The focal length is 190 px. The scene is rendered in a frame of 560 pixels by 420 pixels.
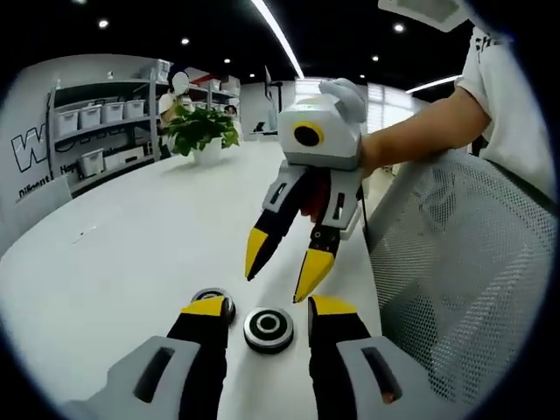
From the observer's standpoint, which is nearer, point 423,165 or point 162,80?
point 423,165

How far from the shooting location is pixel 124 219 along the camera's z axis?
1.089ft

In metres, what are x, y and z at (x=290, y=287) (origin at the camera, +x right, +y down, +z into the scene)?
(0.015, 0.084, 0.198)

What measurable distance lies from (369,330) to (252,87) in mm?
6266

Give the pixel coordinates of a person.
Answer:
(512, 97)

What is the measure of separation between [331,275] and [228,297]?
12.5 centimetres

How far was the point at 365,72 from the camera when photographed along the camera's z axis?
144.41 inches

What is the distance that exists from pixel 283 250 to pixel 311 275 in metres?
0.12

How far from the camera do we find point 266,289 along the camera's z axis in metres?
0.20

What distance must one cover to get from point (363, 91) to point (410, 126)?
6.10 metres

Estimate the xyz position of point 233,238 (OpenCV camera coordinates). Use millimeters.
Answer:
(-68, 39, 284)

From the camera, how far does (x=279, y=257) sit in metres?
0.25

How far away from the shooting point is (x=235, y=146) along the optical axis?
1.45m

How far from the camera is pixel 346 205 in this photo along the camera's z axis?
154mm

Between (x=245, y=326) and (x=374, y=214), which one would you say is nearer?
(x=245, y=326)

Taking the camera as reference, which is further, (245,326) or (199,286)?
(199,286)

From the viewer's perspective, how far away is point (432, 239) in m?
0.17

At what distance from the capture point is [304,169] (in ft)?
0.62
